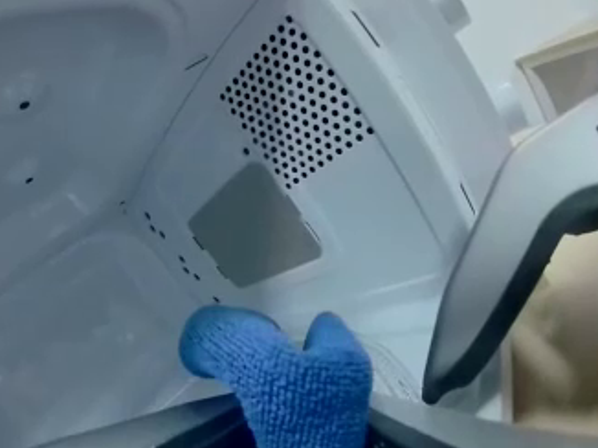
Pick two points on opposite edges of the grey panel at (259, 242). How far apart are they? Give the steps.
Real span ≈ 7.1 cm
Edges: (220, 188), (281, 273)
Span in the image = √((281 - 220)² + (273 - 188)²) = 105 px
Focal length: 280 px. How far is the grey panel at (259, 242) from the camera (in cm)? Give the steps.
Distance = focal length · real span / span in the image = 280 · 7.1 / 105 = 18.9 cm
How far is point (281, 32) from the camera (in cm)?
10.5
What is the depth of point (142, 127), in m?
0.153
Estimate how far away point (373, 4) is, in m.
0.109
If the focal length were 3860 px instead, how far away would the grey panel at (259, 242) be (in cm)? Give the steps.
Distance = focal length · real span / span in the image = 3860 · 7.1 / 105 = 261.0 cm
